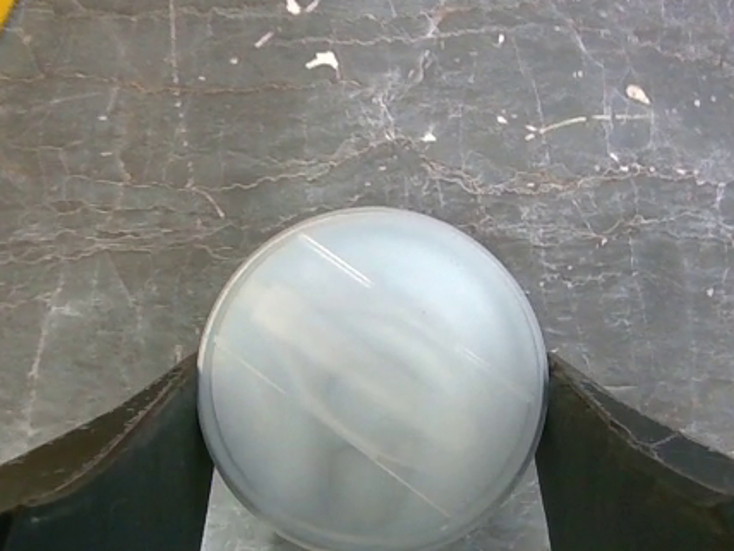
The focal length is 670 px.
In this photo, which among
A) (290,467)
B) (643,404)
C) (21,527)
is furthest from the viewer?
(643,404)

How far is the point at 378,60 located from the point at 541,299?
10.0 cm

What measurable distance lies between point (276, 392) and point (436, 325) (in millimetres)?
32

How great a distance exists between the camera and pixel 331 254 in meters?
0.133

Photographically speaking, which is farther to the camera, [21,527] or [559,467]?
[559,467]

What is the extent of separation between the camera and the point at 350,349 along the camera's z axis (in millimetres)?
125

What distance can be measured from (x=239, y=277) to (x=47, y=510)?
0.225 ft

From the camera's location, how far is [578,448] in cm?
11.2

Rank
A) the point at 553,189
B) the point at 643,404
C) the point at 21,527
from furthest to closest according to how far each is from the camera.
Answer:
the point at 553,189 > the point at 643,404 > the point at 21,527

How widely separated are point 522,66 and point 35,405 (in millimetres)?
194

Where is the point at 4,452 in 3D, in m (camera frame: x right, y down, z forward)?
(-0.105, 0.051, 0.193)

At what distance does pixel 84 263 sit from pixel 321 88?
0.097 m

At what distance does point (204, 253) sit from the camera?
213 millimetres

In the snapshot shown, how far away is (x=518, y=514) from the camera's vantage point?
192 mm

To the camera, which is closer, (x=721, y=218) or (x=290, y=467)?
(x=290, y=467)

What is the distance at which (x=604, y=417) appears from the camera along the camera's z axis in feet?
0.335

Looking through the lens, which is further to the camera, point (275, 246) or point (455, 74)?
point (455, 74)

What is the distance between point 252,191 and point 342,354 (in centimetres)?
10.9

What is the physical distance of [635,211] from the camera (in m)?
0.222

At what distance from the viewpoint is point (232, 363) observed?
12.6cm

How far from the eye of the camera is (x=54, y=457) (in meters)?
0.089

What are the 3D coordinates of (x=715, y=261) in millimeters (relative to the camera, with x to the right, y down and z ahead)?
(116, -5, 218)

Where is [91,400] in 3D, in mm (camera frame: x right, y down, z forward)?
(-81, 37, 198)
